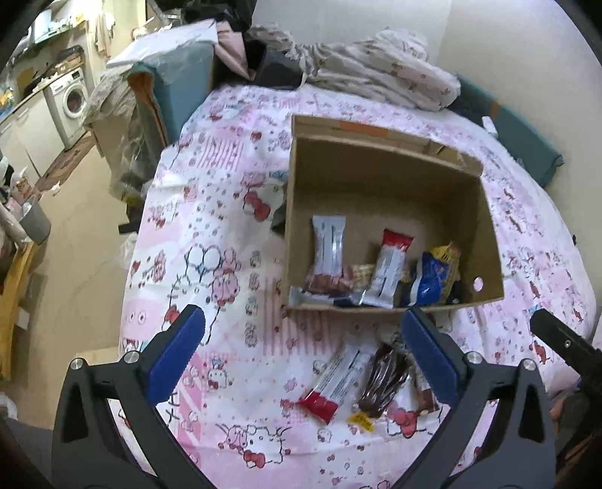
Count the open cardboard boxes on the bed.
One cardboard box.
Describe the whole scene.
An open cardboard box holding several wrapped snacks sits on a pink and white cartoon-print sheet, with more packets lying in front of it. Dark gripper fingers with blue pads reach in from the bottom of the view. A rumpled blanket lies at the back, and a washing machine stands in a room off to the left.
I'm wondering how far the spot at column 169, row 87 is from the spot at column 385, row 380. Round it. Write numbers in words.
Sixty-one centimetres
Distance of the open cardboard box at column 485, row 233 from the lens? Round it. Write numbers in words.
Twenty-five centimetres
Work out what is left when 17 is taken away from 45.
Taking 17 away from 45 leaves 28.
